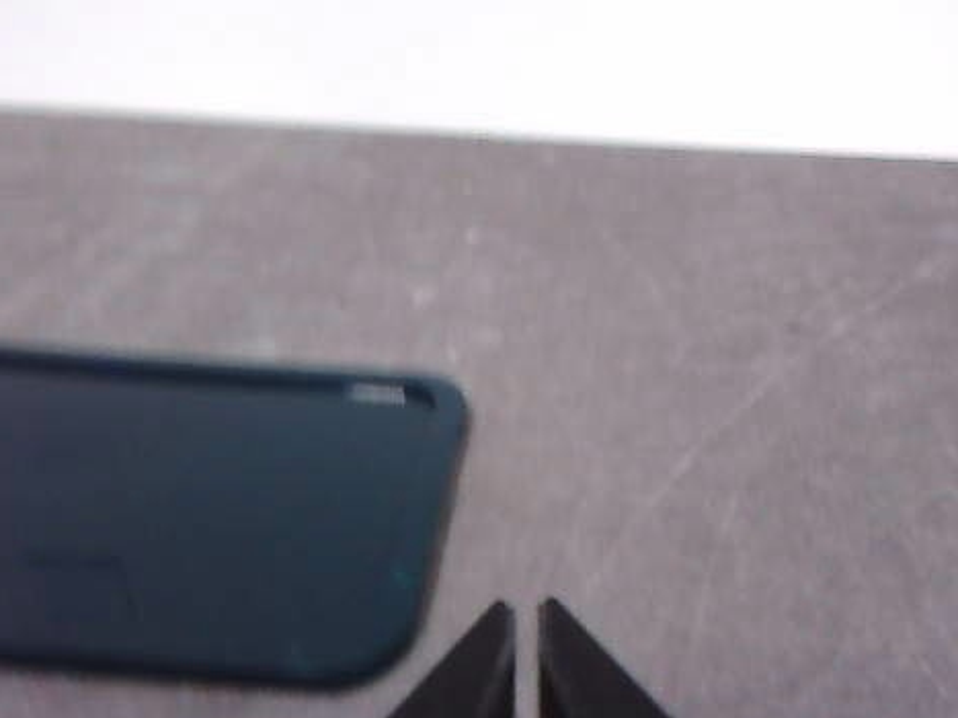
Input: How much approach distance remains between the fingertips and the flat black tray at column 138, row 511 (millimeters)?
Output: 183 millimeters.
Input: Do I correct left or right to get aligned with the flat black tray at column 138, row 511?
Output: Left.
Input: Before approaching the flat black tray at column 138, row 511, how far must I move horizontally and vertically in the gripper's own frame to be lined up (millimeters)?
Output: 133 millimeters left, then 79 millimeters down.
